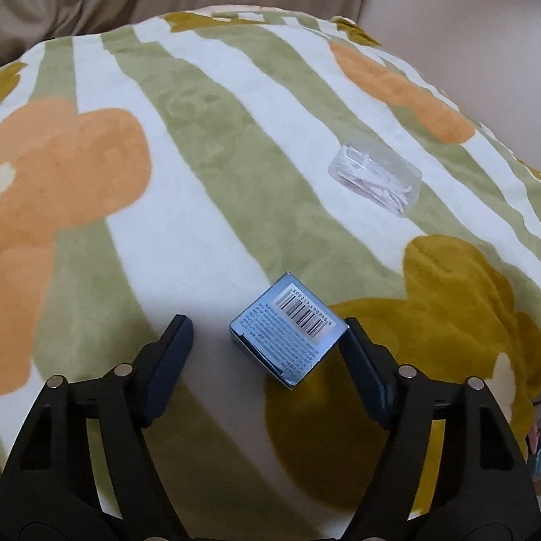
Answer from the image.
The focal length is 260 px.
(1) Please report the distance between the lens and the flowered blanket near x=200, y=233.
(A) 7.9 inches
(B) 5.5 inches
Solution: B
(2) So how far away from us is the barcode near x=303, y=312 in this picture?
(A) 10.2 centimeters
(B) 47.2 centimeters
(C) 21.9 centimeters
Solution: A
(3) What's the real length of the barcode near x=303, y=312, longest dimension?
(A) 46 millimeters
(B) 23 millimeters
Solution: B
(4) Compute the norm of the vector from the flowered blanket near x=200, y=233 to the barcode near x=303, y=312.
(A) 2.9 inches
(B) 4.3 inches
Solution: A
